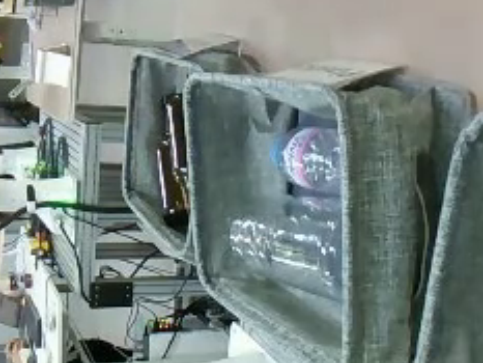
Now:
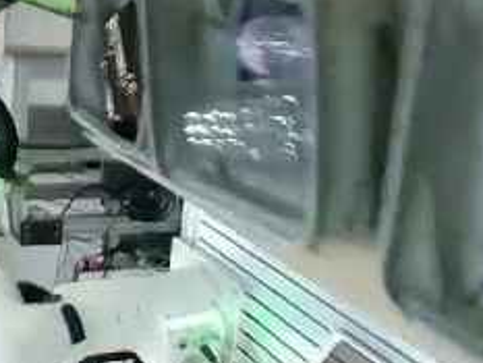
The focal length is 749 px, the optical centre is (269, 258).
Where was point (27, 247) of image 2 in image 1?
[97, 310]
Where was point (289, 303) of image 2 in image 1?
out of view
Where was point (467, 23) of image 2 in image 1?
out of view
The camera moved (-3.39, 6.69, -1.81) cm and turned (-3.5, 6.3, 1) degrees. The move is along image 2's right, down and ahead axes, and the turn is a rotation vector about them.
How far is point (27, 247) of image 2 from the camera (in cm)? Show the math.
In image 1: (97, 310)
Lens distortion: too large to triangulate
Depth ≈ 269.6 cm
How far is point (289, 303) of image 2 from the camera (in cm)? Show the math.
In image 1: out of view, so can't triangulate
Depth ≈ 98.6 cm
